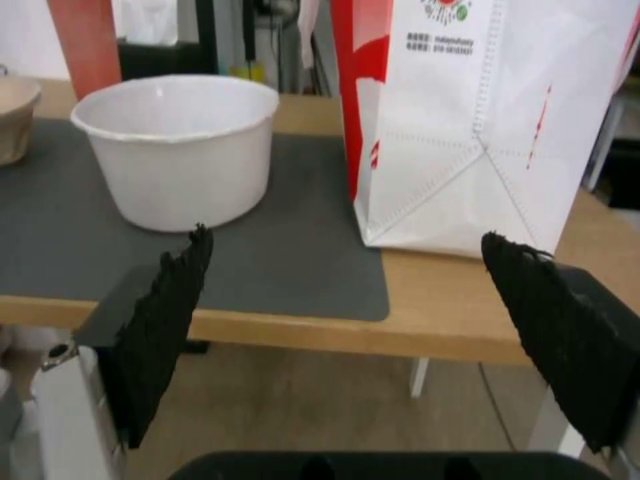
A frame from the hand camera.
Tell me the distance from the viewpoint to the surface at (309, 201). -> 17.6 inches
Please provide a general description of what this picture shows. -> The picture shows a gripper facing a wooden table on which a white bowl rests on a dark grey mat beside a white and red bag, with part of a beige container at the left edge.
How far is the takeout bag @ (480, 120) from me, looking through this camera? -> 12.1 inches
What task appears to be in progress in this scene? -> Robotic manipulation of tabletop items.
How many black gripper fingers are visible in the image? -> Two black gripper fingers are visible.
